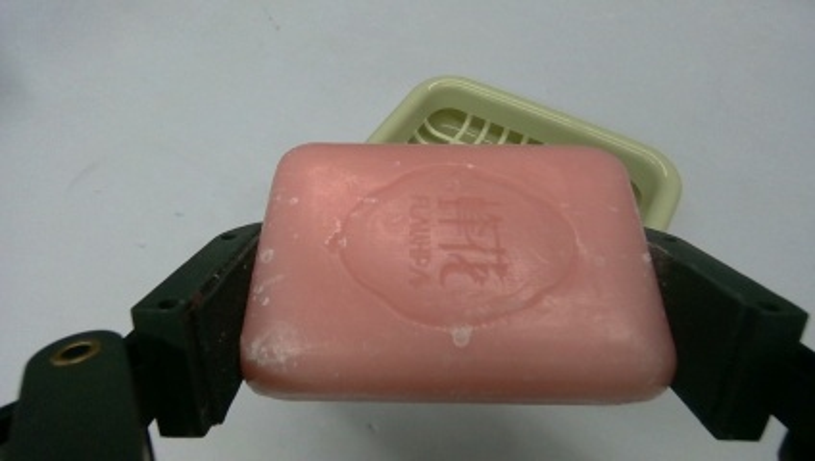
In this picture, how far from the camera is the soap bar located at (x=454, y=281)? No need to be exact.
The camera is 7 centimeters from the soap bar located at (x=454, y=281).
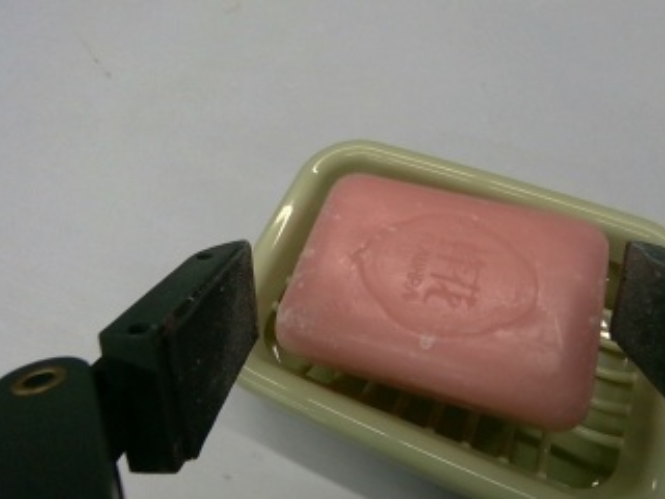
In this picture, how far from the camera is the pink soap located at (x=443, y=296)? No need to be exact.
The camera is 11 centimeters from the pink soap located at (x=443, y=296).
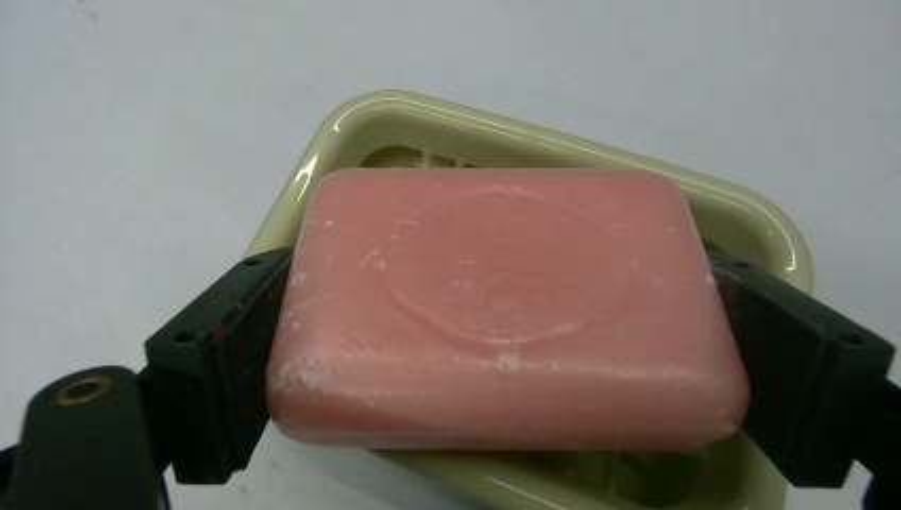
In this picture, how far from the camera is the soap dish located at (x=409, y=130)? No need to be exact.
The camera is 13 centimeters from the soap dish located at (x=409, y=130).
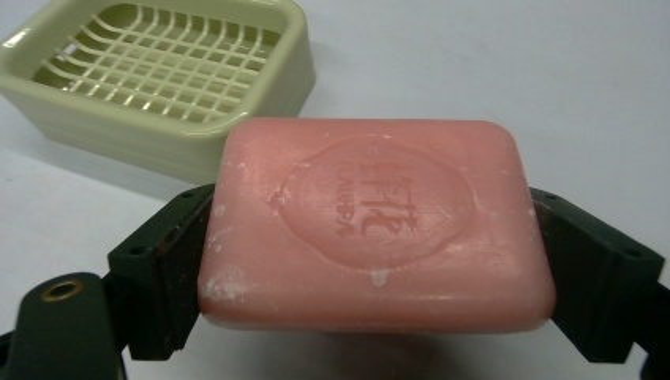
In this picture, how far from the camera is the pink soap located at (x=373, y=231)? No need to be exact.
The camera is 7 centimeters from the pink soap located at (x=373, y=231).
